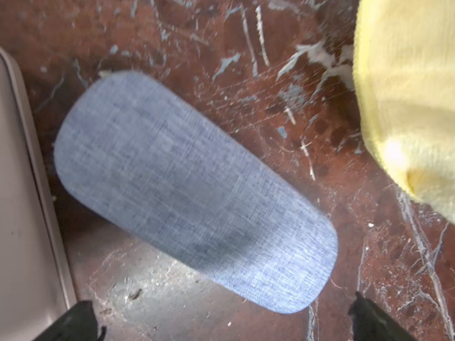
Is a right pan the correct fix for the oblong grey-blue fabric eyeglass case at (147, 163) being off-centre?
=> no
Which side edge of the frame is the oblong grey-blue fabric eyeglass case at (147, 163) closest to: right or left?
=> left
